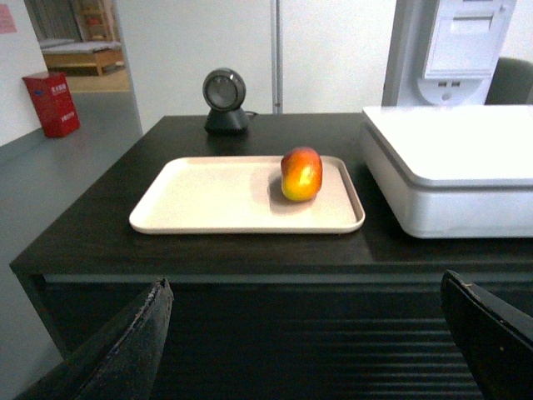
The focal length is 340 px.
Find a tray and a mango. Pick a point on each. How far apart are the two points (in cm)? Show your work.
Tray: at (207, 204), depth ~ 47.7 cm
Mango: at (301, 174), depth ~ 45.0 cm
Offset in the image plane ~ 13.8 cm
Depth offset = 47.7 - 45.0 = 2.7 cm
Distance = sqrt(offset in the image plane**2 + depth offset**2) = sqrt(13.8**2 + 2.7**2) = 14.1 cm
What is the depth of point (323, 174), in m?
0.545
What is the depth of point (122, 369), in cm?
6.6
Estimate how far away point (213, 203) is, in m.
0.476
